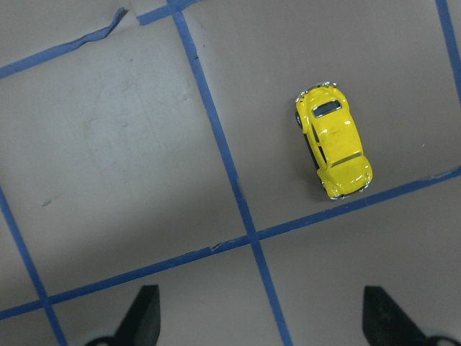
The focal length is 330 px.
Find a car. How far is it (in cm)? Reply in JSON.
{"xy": [324, 117], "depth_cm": 30.2}
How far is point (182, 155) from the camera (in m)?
0.317
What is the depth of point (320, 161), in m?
0.308
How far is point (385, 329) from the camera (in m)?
0.122
